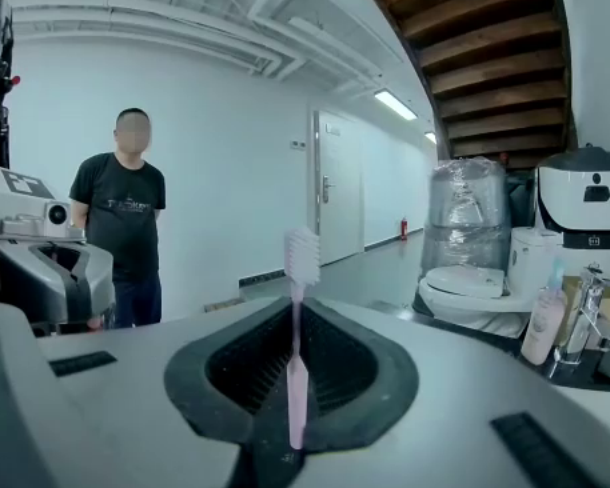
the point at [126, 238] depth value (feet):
2.5
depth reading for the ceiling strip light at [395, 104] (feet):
7.5
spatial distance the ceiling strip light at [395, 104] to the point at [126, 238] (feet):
10.8
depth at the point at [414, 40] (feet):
3.1
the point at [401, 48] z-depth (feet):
4.1
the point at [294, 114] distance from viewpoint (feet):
6.5
